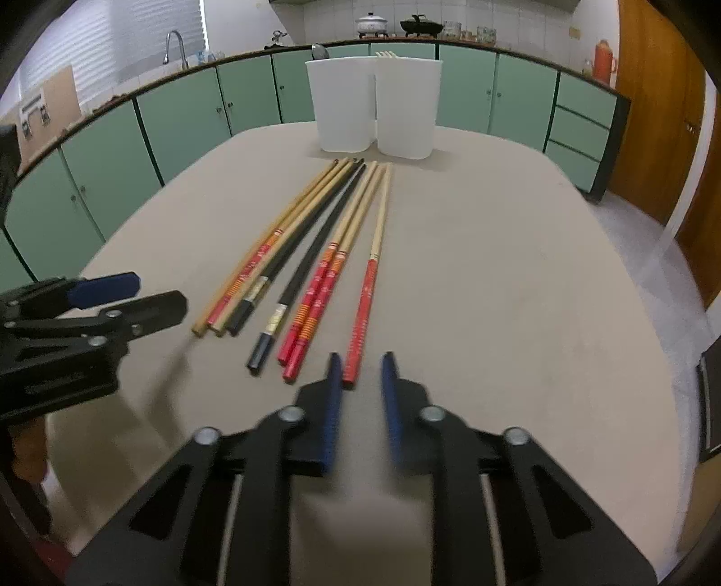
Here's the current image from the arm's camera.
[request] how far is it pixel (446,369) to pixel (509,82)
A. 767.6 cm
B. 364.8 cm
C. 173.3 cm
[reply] C. 173.3 cm
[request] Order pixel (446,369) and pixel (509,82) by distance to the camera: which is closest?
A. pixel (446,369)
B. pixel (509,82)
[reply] A. pixel (446,369)
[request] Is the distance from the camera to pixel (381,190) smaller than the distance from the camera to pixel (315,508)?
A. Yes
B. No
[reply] B. No
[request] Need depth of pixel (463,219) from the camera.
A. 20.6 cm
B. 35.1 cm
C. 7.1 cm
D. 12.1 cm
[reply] A. 20.6 cm
